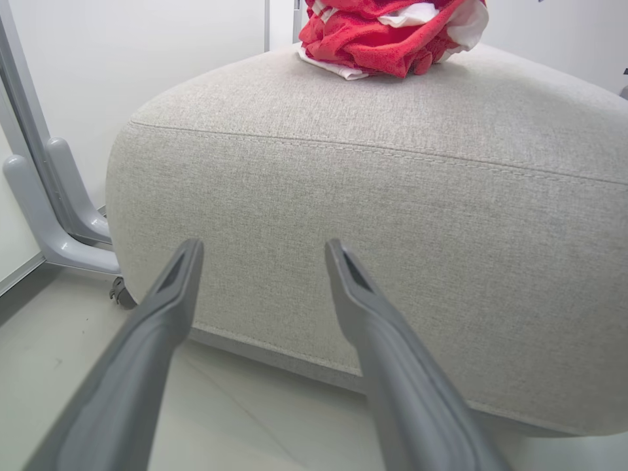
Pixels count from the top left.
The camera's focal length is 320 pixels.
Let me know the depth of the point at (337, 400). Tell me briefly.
Depth: 42.9 cm.
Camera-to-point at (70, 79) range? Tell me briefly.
Approximately 48.3 cm.
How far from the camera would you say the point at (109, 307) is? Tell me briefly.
About 50.6 cm from the camera.
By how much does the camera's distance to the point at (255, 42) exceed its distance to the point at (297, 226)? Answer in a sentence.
It's 100.6 cm deeper.
